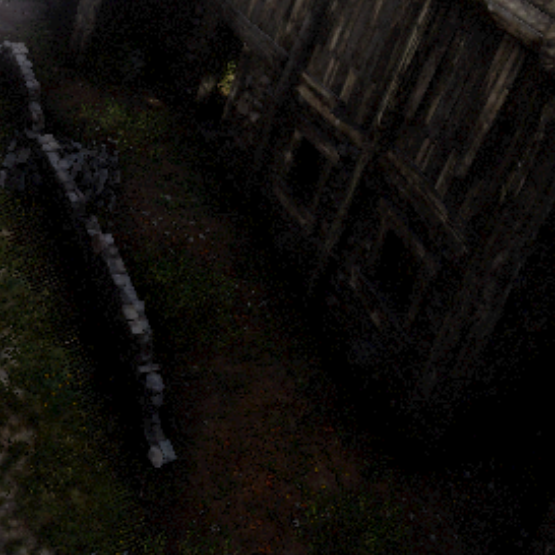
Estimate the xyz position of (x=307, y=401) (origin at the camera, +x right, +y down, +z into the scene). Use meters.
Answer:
(0.42, 1.52, 9.09)

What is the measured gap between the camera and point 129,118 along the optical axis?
11888 mm

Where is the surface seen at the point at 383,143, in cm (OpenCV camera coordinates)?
(146, -188, 871)

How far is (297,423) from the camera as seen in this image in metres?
8.74

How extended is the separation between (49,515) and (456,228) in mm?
5143

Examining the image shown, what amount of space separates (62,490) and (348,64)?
6458 millimetres

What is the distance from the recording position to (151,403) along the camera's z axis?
7.77 meters

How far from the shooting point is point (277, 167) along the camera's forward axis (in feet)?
35.8

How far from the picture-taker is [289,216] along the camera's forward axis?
10.5m

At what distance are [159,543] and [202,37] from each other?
9705 millimetres

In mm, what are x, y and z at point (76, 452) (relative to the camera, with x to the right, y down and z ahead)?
(-2082, 1715, 7474)

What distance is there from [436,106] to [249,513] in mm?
5121

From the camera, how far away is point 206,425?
8.31 m

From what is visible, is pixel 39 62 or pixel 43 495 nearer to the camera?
pixel 43 495

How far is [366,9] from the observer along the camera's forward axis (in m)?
8.85

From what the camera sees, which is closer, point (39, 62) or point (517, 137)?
point (517, 137)

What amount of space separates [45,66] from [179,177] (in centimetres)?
424

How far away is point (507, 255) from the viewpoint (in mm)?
7171

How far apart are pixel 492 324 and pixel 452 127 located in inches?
93.2

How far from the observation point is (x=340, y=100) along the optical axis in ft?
31.1
